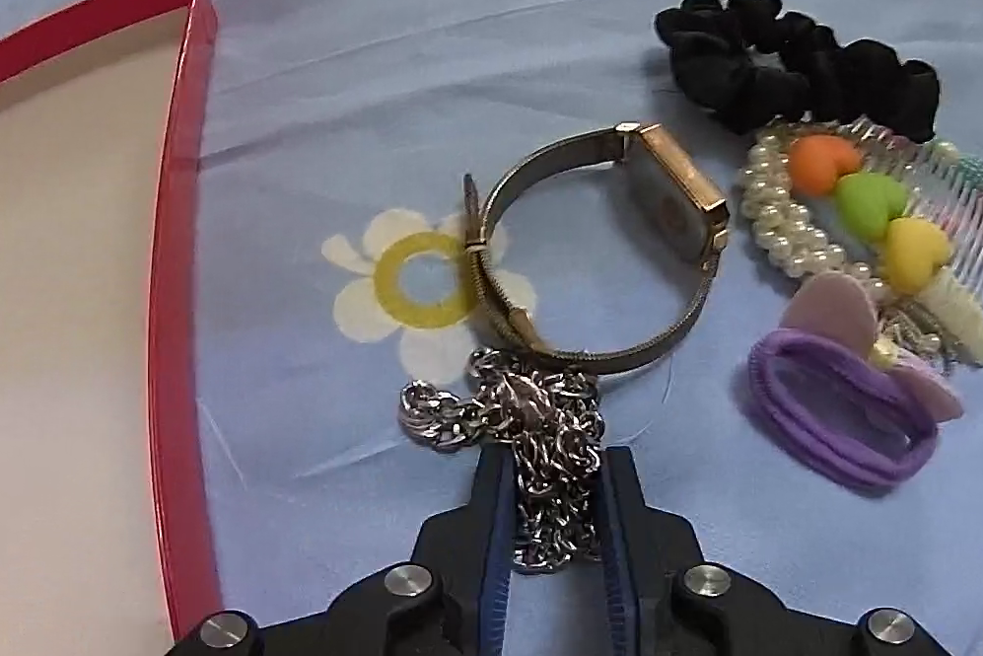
Prompt: Pulling the black scrunchie to centre it in the picture: is the leading edge its right or left side? Answer in JSON.
Response: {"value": "left"}

Prompt: Cropping in from just one edge, from which edge, bottom or top, would the watch survive longer than the black scrunchie? Answer in JSON.
Response: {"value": "top"}

